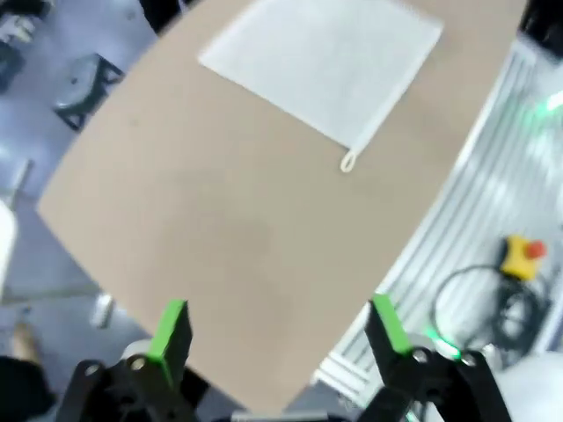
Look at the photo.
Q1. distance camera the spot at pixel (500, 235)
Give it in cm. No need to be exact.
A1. About 57 cm

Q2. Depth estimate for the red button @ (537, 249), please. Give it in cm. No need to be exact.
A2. About 46 cm

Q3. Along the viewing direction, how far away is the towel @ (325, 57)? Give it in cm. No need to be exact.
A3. About 51 cm

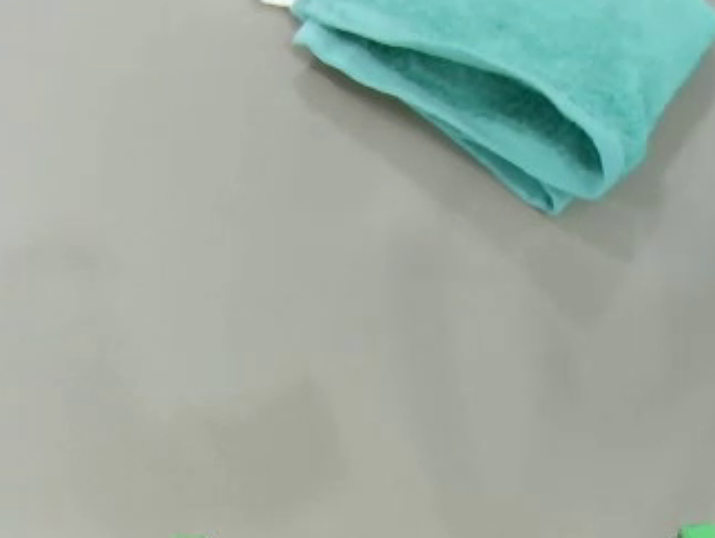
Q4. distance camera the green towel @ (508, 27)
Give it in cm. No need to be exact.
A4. About 40 cm

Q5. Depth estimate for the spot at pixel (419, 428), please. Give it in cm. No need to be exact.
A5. About 33 cm

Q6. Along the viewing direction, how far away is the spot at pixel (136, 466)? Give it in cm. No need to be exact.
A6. About 32 cm

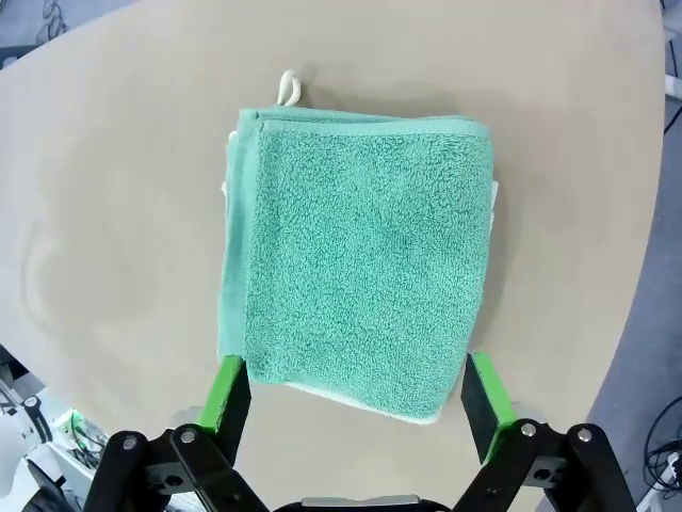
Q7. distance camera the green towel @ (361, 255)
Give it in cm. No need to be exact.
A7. About 23 cm

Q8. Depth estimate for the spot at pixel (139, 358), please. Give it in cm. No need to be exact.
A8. About 41 cm

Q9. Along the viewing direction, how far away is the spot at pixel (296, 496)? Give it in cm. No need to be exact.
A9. About 38 cm

